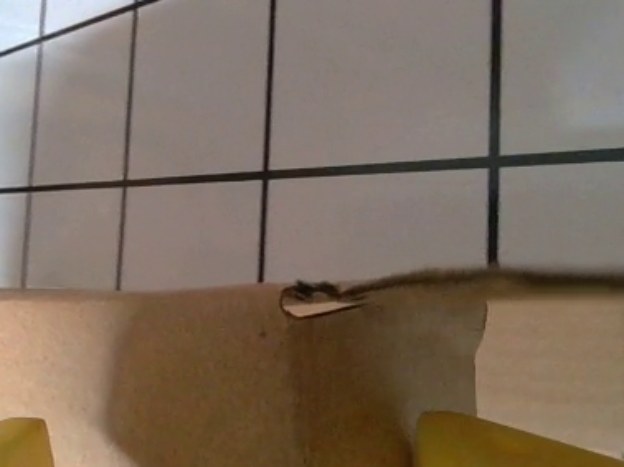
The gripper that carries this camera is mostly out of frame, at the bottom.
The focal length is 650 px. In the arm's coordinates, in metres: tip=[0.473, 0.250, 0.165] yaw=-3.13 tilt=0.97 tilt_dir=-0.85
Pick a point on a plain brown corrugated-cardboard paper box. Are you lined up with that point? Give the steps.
Plain brown corrugated-cardboard paper box: at (230, 424)
Where the gripper would land if lowered straight down: (231, 448)
Gap right in the image ≈ 0.004 m
Gap up in the image ≈ 0.004 m
Image right, in the arm's axes = (cos(yaw), sin(yaw)) = (cos(-3.13), sin(-3.13)) = (-1.000, -0.012)
Image up, in the arm's axes = (-sin(yaw), cos(yaw)) = (0.012, -1.000)
Move = gap right * image right + gap up * image up = 0.004 * (-1.000, -0.012) + 0.004 * (0.012, -1.000) = (-0.004, -0.004) m
New position = tip + move = (0.473, 0.250) + (-0.004, -0.004) = (0.469, 0.246) m
Length of the move = sqrt((-0.004)^2 + (-0.004)^2) = 0.006 m
Lined up (within 0.02 m)? 0.006 < 0.02, so yes
